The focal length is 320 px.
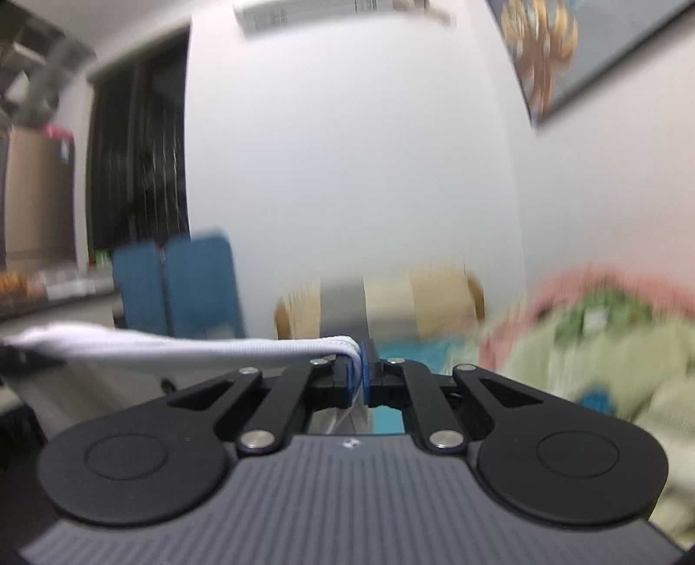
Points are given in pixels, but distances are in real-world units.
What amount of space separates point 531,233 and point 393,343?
78.6 cm

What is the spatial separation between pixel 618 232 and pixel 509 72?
846 millimetres

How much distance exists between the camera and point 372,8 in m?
1.290

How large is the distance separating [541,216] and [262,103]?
137.9cm

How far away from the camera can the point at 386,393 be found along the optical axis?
3.62 inches

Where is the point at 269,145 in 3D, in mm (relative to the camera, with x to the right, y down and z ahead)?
(-397, -590, 1410)

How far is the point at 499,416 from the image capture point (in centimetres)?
6.1

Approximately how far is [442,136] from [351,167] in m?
0.443

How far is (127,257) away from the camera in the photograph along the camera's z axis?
1.419m

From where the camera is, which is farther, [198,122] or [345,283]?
[198,122]

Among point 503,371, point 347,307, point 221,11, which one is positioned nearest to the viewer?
point 503,371

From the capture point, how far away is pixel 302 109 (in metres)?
1.382

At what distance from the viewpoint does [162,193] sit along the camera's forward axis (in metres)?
1.569

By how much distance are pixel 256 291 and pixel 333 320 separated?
0.500 m

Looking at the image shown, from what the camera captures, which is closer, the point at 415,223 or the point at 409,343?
the point at 409,343

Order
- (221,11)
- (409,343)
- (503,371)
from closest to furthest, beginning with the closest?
(503,371)
(409,343)
(221,11)

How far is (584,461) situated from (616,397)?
13.92 inches

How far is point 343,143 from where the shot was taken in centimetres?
138.0

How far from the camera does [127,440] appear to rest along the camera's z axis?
0.046m

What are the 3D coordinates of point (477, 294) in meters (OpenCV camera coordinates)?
(0.487, 0.096, 1.194)

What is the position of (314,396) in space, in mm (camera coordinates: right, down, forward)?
(-12, 38, 92)

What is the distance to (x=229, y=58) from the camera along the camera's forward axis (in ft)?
4.525

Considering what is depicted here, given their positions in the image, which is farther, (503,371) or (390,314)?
(390,314)
